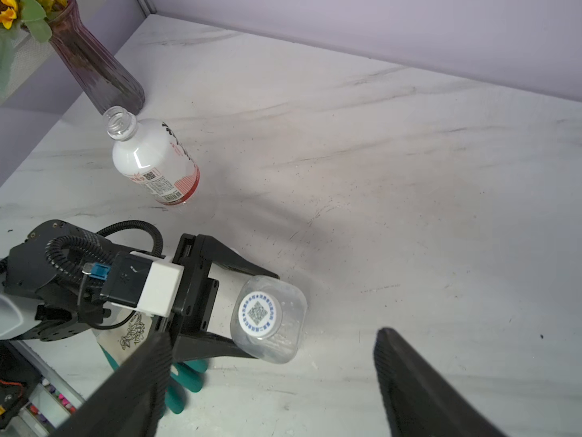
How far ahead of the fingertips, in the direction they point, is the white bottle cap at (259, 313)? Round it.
about 8 centimeters

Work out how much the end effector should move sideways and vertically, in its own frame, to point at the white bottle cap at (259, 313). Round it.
1 centimeter to the left; 8 centimeters down

